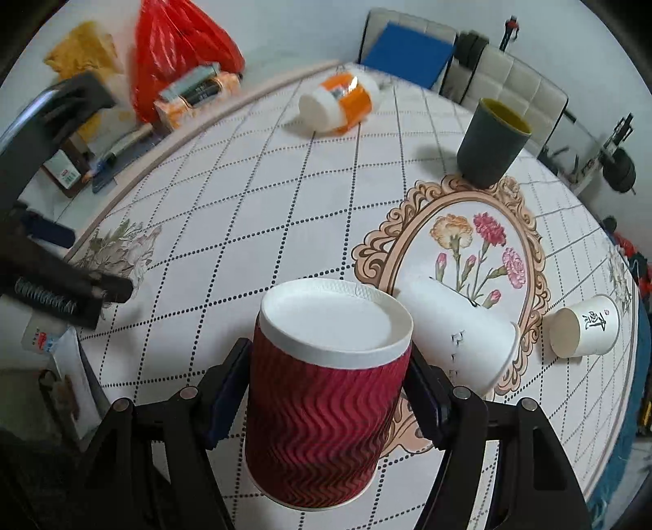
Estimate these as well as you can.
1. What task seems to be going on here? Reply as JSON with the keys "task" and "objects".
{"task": "picking up or moving items on a table", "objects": "cups"}
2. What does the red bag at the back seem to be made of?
It seems to be made of thin, shiny plastic.
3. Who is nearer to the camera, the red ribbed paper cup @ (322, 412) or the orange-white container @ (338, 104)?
the red ribbed paper cup
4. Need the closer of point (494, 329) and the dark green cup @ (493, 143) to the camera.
point (494, 329)
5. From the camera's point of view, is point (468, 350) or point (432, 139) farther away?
point (432, 139)
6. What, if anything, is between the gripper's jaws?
A red ribbed paper cup with a white top is between the black jaws.
